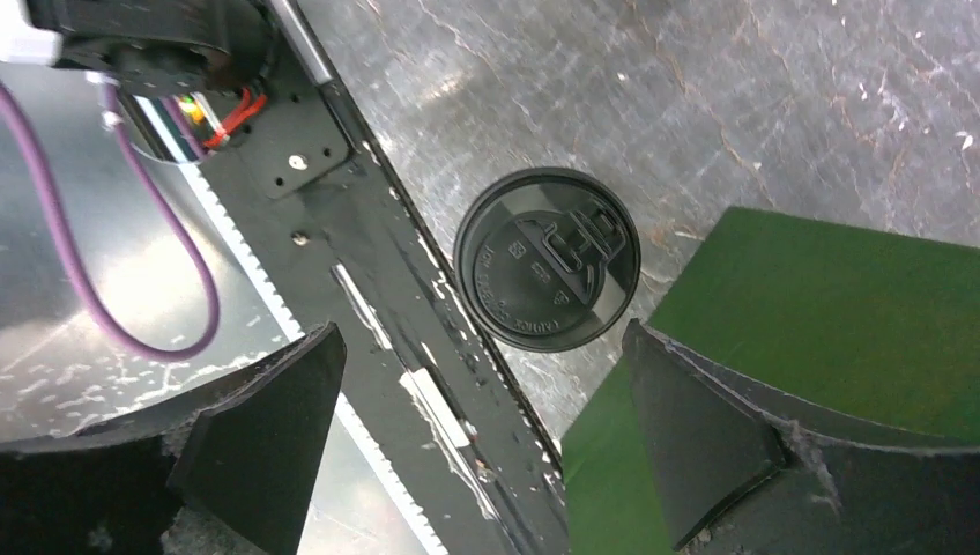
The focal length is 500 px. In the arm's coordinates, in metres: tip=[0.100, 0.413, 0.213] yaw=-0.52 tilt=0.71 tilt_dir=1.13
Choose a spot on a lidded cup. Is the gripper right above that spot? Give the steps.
Lidded cup: at (548, 258)
Where the gripper would land: (496, 281)
Error right in the image ~ 0.024 m
Error up in the image ~ 0.011 m
Image right, in the arm's axes = (cos(yaw), sin(yaw)) = (cos(-0.52), sin(-0.52)) = (0.868, -0.497)
Image up, in the arm's axes = (-sin(yaw), cos(yaw)) = (0.497, 0.868)
Move = error right * image right + error up * image up = 0.024 * (0.868, -0.497) + 0.011 * (0.497, 0.868) = (0.026, -0.002) m
New position = tip + move = (0.100, 0.413) + (0.026, -0.002) = (0.126, 0.411) m
Length of the move = sqrt(0.026**2 + (-0.002)**2) = 0.026 m
Lined up (within 0.02 m)? 0.026 >= 0.02, so no
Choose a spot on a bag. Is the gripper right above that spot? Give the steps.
Bag: at (832, 311)
Where the gripper would land: (496, 281)
Error right in the image ~ 0.126 m
Error up in the image ~ -0.001 m
Image right, in the arm's axes = (cos(yaw), sin(yaw)) = (cos(-0.52), sin(-0.52)) = (0.868, -0.497)
Image up, in the arm's axes = (-sin(yaw), cos(yaw)) = (0.497, 0.868)
Move = error right * image right + error up * image up = 0.126 * (0.868, -0.497) + (-0.001) * (0.497, 0.868) = (0.109, -0.063) m
New position = tip + move = (0.100, 0.413) + (0.109, -0.063) = (0.209, 0.350) m
Length of the move = sqrt(0.109**2 + (-0.063)**2) = 0.126 m
Lined up (within 0.02 m)? 0.126 >= 0.02, so no
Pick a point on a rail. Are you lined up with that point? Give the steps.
Rail: at (381, 311)
Where the gripper would land: (496, 281)
Error right in the image ~ -0.089 m
Error up in the image ~ -0.045 m
Image right, in the arm's axes = (cos(yaw), sin(yaw)) = (cos(-0.52), sin(-0.52)) = (0.868, -0.497)
Image up, in the arm's axes = (-sin(yaw), cos(yaw)) = (0.497, 0.868)
Move = error right * image right + error up * image up = -0.089 * (0.868, -0.497) + (-0.045) * (0.497, 0.868) = (-0.100, 0.005) m
New position = tip + move = (0.100, 0.413) + (-0.100, 0.005) = (0.000, 0.418) m
Length of the move = sqrt((-0.100)**2 + 0.005**2) = 0.100 m
Lined up (within 0.02 m)? 0.100 >= 0.02, so no
